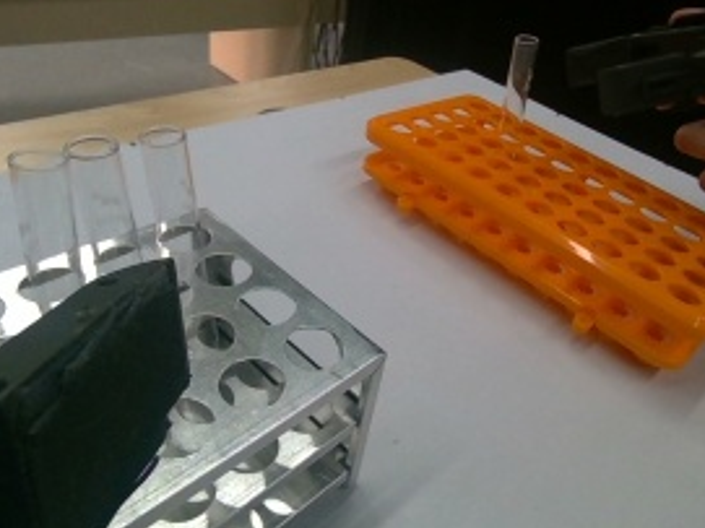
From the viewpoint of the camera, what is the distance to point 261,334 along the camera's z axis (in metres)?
0.18

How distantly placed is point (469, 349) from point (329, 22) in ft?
5.63

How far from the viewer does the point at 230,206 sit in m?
0.37

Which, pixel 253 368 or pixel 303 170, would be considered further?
pixel 303 170

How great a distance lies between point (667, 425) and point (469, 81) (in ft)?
1.45

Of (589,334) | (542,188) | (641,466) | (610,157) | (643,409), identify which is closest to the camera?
(641,466)

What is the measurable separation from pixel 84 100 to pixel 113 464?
2.11 m

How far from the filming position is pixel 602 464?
24.4cm

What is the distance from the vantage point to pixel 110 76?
2099mm

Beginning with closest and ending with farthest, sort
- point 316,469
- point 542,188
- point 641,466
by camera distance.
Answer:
point 316,469 → point 641,466 → point 542,188

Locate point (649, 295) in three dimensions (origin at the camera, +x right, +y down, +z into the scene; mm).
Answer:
(148, 16, 269)

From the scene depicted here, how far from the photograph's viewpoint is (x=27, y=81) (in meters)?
1.97

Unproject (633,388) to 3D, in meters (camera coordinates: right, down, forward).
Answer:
(0.147, 0.065, 0.282)

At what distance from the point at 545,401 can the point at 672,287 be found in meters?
0.09

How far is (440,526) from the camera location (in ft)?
0.70

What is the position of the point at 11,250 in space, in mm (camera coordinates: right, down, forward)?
(-175, -7, 306)

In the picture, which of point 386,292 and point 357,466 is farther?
point 386,292

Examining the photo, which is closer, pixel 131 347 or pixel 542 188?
pixel 131 347

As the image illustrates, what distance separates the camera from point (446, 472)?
0.23 metres

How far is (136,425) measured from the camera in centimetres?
7.7

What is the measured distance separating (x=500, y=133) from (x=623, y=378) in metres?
0.19

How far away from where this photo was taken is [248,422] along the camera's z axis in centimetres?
15.5

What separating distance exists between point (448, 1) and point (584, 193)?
118.1 cm
